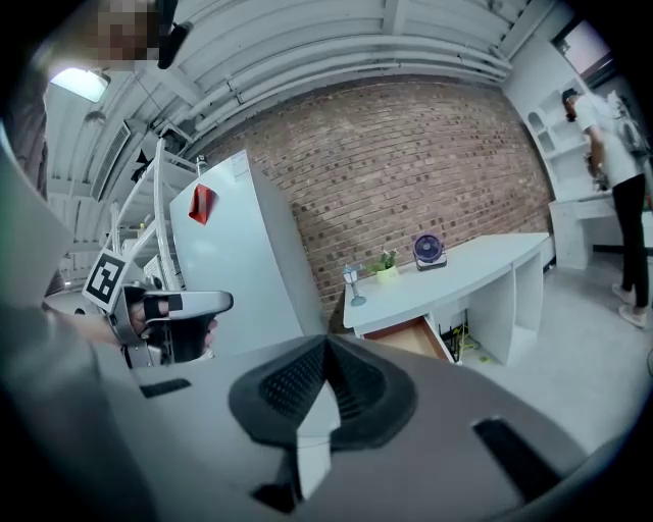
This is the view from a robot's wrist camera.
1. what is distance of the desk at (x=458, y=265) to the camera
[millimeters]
The depth is 634 mm.
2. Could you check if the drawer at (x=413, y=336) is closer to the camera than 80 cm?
Yes.
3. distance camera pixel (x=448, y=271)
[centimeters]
Maybe 62.2 cm.
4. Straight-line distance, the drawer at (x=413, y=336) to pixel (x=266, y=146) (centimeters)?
Roughly 166.4 cm in a straight line.
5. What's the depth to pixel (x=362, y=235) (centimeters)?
Pixel (x=362, y=235) sits about 106.1 cm away.
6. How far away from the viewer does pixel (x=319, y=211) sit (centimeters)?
About 108.1 cm from the camera.
